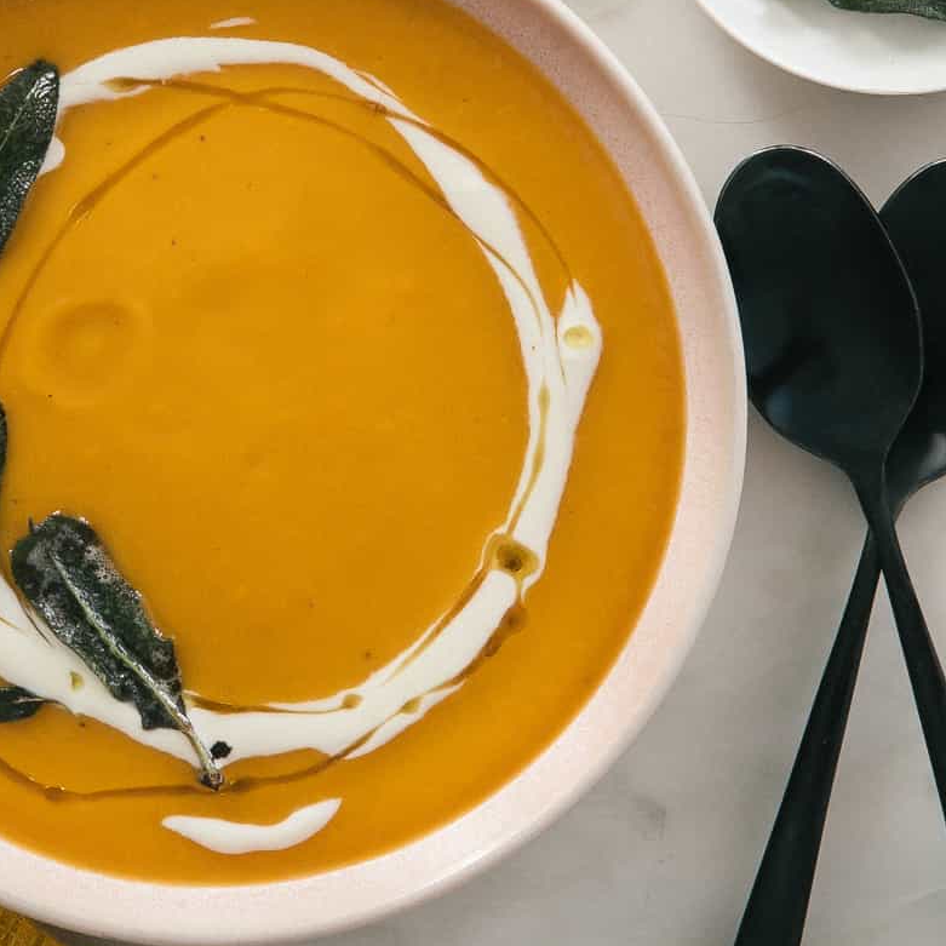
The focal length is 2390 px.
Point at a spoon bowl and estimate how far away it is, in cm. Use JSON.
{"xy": [821, 307], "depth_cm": 48.5}
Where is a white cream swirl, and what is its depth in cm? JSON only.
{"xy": [430, 653], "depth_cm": 45.9}
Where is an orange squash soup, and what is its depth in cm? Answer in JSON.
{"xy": [210, 411], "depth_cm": 45.5}
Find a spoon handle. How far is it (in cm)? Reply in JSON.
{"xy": [787, 863], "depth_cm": 48.5}
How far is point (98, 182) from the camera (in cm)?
45.3
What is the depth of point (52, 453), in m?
0.455
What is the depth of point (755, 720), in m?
0.501
